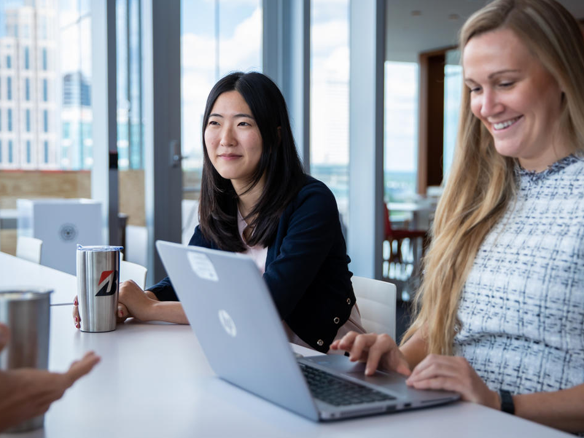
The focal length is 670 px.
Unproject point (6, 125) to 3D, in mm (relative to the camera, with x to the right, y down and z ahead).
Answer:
(-2659, -875, 6211)

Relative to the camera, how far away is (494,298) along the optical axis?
1218 mm

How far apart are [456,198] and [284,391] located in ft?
2.43

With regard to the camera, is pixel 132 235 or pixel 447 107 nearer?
pixel 132 235

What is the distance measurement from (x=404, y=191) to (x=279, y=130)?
9.07 metres

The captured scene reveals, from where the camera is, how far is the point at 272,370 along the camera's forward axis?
829 millimetres

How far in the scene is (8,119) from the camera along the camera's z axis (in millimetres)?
6218

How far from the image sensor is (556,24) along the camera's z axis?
117 centimetres

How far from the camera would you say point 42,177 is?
5351 mm

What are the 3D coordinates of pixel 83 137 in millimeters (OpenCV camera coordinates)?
(-1741, -683, 5580)

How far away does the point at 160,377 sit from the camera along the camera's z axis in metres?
1.02

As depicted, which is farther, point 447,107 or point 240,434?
point 447,107

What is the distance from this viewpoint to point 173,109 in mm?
3818

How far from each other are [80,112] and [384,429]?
562 centimetres

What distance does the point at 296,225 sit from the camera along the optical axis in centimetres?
165

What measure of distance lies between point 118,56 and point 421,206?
4.48 meters

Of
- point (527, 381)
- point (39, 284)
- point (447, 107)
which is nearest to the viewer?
point (527, 381)

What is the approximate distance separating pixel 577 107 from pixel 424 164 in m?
9.34

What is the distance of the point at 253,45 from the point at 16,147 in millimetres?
3015

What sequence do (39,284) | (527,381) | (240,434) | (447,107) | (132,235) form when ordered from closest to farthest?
(240,434), (527,381), (39,284), (132,235), (447,107)

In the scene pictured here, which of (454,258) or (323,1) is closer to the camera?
(454,258)

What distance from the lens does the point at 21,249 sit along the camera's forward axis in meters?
3.14

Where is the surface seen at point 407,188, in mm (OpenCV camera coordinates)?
(1856, -494, 10735)
